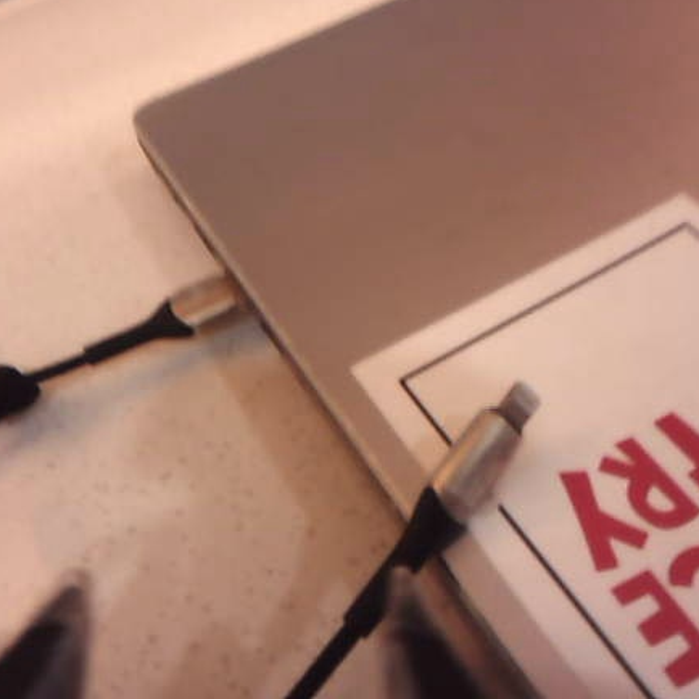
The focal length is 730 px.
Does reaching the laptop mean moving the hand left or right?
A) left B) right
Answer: B
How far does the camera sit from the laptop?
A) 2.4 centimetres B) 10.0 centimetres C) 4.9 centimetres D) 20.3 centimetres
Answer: D
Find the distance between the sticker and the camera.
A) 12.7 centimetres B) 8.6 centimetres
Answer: A
